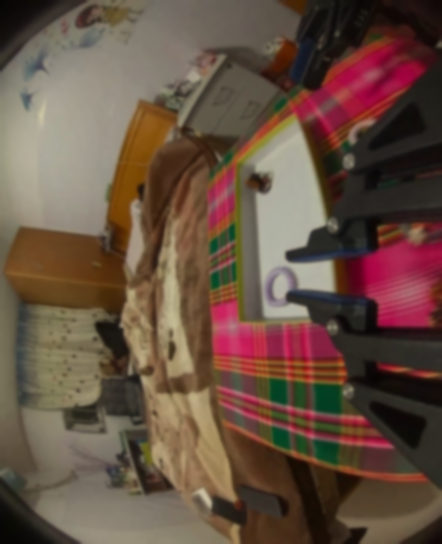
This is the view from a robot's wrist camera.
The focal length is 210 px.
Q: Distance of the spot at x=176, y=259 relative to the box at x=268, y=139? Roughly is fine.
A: 61 centimeters
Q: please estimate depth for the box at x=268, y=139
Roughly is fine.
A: 29 centimeters
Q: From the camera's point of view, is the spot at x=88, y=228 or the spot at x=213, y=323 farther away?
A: the spot at x=88, y=228
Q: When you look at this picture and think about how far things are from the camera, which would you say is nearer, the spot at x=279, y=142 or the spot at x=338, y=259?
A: the spot at x=338, y=259
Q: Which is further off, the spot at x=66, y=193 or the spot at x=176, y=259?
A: the spot at x=66, y=193
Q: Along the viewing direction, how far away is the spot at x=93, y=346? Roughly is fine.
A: 196 centimeters
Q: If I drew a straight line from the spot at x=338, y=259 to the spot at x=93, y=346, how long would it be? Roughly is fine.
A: 270 centimeters
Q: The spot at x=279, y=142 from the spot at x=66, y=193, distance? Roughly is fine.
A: 188 centimeters
